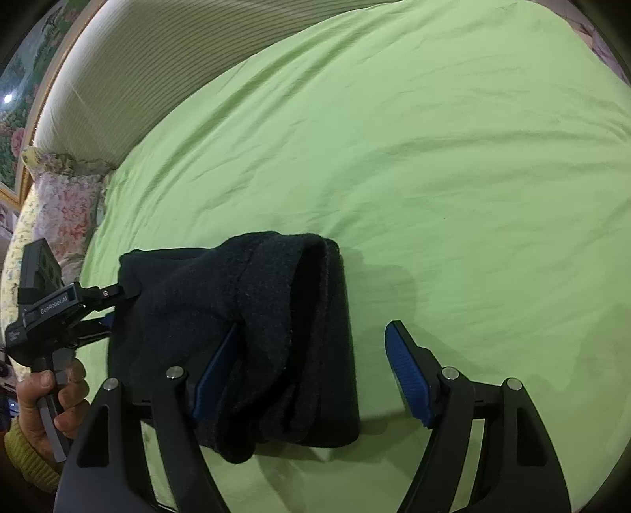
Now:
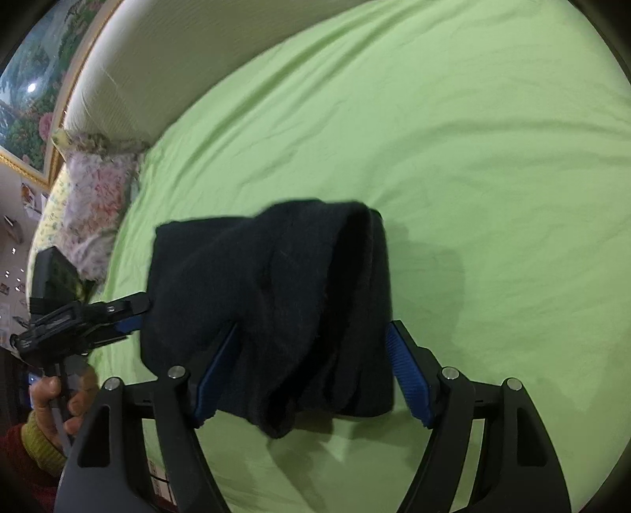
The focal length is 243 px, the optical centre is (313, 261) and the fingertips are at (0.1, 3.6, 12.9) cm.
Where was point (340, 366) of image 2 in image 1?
[301, 397]
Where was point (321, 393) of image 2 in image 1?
[280, 423]
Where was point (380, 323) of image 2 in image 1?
[339, 353]
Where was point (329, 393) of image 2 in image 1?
[288, 424]
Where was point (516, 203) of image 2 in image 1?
[479, 222]
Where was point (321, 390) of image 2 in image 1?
[280, 420]
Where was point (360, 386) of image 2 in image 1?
[320, 417]
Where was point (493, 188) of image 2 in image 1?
[454, 207]
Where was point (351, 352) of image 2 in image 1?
[310, 384]
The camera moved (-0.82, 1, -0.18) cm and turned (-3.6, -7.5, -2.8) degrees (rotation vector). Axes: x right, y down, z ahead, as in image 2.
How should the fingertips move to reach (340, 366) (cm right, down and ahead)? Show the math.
Same point in image 1: (301, 397)
Lens distortion: too large to triangulate
Depth ~ 11.9 cm
Right of the camera ~ 1.4 cm
Down from the camera ~ 5.5 cm
Offset = (right, down, depth) - fingertips = (1.4, 5.5, 11.9) - (0.1, 3.6, 12.9) = (1.3, 1.9, -1.0) cm
Would the fingertips close on that exact spot? maybe
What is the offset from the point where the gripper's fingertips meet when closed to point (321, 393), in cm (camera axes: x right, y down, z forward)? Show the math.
Same point in image 1: (280, 423)
Lens distortion: too large to triangulate
Depth ~ 11.7 cm
Right of the camera ~ 0.4 cm
Down from the camera ~ 7.1 cm
Offset = (right, down, depth) - fingertips = (0.4, 7.1, 11.7) - (0.1, 3.6, 12.9) = (0.3, 3.5, -1.2) cm
Would the fingertips close on that exact spot? no
